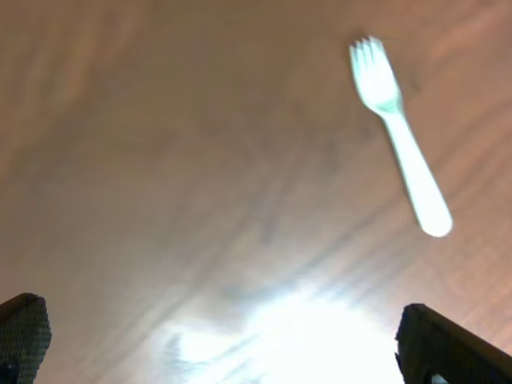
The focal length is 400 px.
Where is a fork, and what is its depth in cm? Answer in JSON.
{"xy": [375, 80], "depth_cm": 30.0}
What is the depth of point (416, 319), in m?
0.087
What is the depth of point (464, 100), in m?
0.308
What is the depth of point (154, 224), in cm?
30.6
